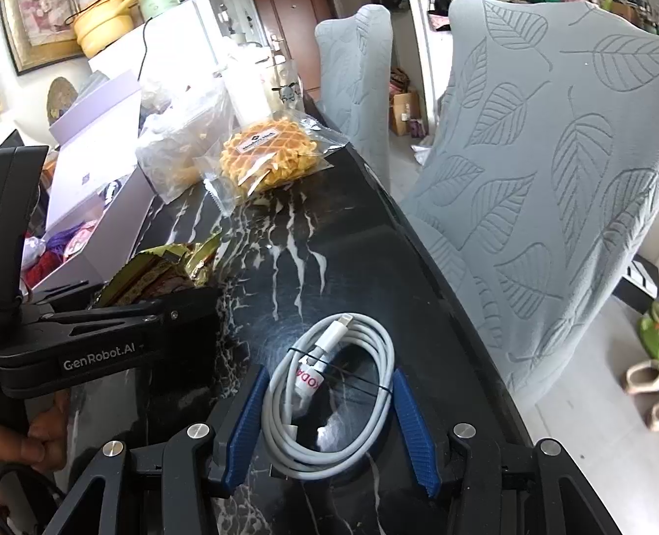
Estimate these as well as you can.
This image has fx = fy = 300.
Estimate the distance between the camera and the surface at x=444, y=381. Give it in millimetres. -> 124
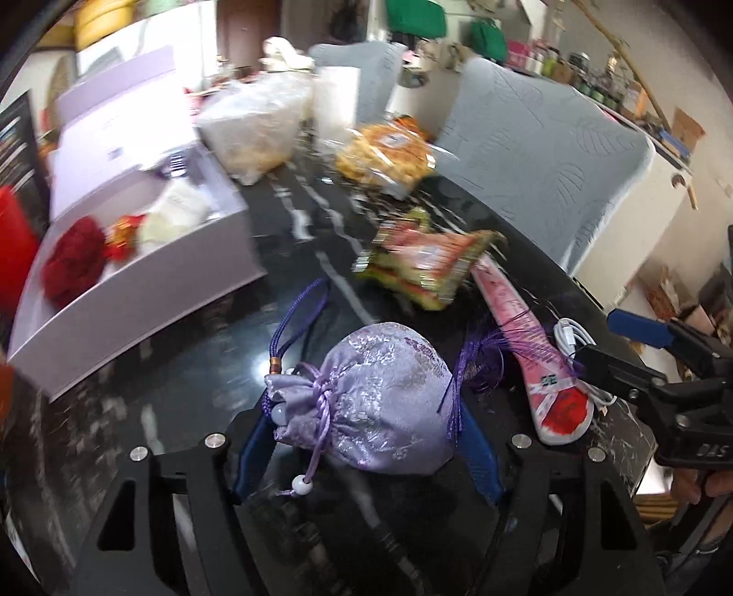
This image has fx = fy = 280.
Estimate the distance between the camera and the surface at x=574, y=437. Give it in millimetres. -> 126
